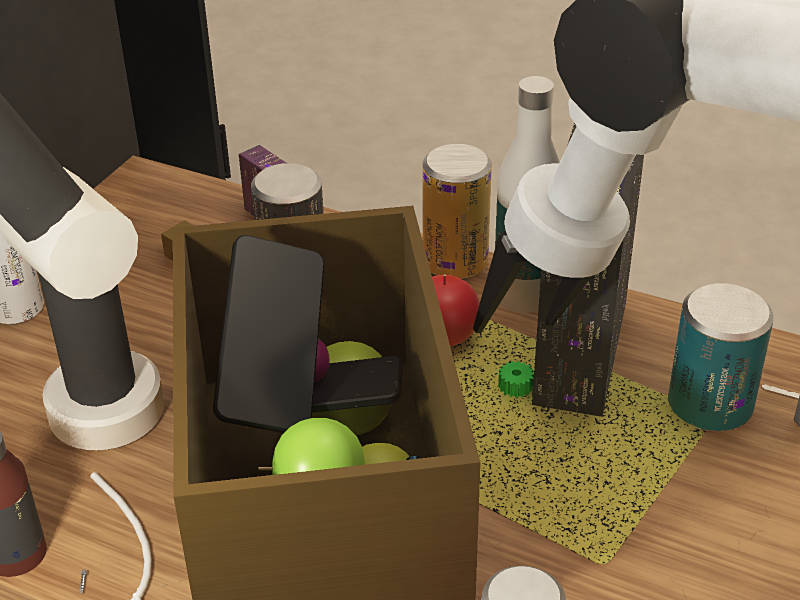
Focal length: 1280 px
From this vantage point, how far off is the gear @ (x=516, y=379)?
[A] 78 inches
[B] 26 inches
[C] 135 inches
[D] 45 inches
[D]
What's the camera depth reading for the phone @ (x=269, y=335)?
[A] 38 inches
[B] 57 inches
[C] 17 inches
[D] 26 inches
[A]
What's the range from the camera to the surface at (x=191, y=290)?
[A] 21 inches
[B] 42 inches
[B]
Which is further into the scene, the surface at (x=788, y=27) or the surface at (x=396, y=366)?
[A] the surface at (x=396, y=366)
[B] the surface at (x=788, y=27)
[A]
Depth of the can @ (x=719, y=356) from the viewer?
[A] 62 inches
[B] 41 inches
[B]
